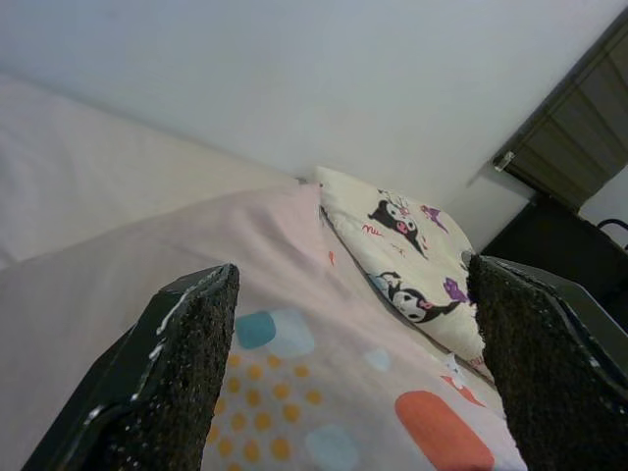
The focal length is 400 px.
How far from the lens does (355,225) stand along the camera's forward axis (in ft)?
3.284

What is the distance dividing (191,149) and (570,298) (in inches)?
36.14

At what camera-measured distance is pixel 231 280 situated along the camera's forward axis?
0.336ft

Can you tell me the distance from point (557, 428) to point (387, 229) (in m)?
1.044

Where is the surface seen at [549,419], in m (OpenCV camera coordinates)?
(0.042, 0.032, 0.069)

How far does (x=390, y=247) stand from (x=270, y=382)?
0.829 meters

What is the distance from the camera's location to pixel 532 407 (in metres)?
0.074

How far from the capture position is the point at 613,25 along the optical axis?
1168 millimetres

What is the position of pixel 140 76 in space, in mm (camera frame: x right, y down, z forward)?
(-363, -338, 829)

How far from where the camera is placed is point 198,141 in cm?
94.4

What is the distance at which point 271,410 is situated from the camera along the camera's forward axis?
20.0 centimetres

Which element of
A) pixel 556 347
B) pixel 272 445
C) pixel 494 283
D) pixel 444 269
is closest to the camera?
pixel 556 347

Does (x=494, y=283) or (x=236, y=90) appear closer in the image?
(x=494, y=283)

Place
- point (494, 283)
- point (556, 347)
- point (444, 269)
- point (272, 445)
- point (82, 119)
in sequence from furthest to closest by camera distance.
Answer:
point (444, 269) → point (82, 119) → point (272, 445) → point (494, 283) → point (556, 347)

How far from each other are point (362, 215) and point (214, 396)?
3.234 feet

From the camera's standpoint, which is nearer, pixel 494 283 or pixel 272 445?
pixel 494 283

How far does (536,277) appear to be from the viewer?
0.272 ft

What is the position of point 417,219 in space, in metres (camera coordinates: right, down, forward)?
(0.330, -0.055, 1.261)

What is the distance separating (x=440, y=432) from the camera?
0.182 m

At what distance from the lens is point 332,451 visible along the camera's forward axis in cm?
17.8

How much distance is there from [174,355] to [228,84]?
90.3cm

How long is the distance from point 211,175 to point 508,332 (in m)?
0.844

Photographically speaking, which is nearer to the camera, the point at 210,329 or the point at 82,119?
the point at 210,329
